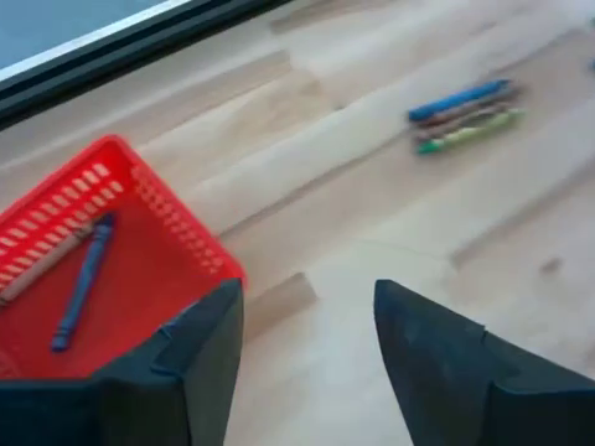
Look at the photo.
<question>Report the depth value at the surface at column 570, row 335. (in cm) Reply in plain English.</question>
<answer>Approximately 29.7 centimeters.</answer>
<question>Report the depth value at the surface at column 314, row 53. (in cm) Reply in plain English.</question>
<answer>Approximately 31.0 centimeters.</answer>
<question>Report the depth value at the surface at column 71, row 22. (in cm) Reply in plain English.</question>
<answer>Approximately 28.3 centimeters.</answer>
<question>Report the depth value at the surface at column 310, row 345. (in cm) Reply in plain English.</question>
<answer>Approximately 26.6 centimeters.</answer>
